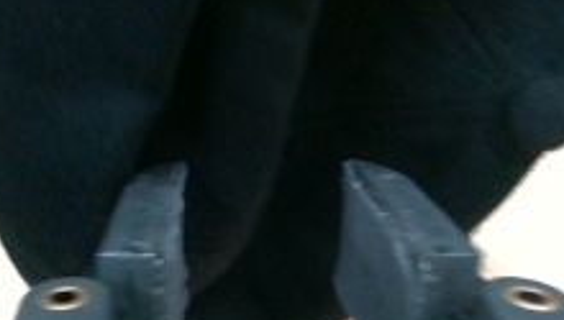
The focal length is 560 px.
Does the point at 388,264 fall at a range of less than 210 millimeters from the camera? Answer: Yes.
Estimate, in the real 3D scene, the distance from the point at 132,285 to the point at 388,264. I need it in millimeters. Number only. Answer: 37
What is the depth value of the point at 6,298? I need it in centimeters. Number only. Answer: 21.2
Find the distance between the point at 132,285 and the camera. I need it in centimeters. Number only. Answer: 6.8
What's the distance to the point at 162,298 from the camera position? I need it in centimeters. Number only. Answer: 7.0
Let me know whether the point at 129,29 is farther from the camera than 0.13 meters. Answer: No.
